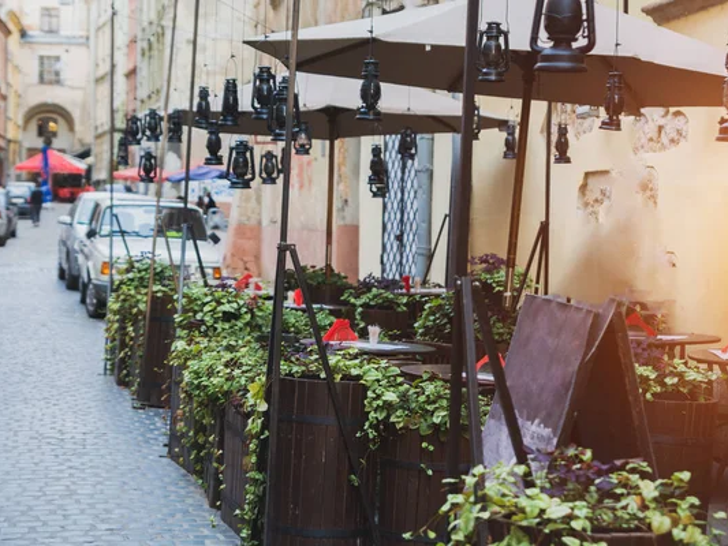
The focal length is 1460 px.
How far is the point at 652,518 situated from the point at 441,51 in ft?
16.3

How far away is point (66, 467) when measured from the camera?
8.84m

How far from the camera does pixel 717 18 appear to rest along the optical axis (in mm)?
10564

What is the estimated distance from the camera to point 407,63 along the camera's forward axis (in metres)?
8.77

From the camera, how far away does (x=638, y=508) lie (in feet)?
12.3

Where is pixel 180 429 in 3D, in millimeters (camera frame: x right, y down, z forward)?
(-1076, 920, 8609)

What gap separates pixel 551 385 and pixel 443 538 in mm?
1681

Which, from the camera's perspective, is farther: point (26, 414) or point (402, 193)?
point (402, 193)

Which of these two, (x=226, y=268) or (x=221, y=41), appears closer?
(x=226, y=268)

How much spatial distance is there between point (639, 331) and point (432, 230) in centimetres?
922

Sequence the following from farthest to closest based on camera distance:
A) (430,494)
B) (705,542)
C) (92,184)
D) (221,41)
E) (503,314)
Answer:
1. (92,184)
2. (221,41)
3. (503,314)
4. (430,494)
5. (705,542)

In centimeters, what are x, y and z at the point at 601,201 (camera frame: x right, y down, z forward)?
(211, -64, 1299)

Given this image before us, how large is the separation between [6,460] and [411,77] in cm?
347

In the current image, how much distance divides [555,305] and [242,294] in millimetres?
5463

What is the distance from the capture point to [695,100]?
29.4 feet

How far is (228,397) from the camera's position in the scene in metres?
7.45

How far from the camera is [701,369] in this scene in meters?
6.42

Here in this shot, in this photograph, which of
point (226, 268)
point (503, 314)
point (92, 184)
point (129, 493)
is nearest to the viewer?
point (129, 493)

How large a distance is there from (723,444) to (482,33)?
3.33m

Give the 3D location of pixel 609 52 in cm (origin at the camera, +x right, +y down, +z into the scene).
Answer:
(127, -114, 757)

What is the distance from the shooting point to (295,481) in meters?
6.29

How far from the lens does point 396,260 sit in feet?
66.2

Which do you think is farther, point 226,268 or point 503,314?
point 226,268
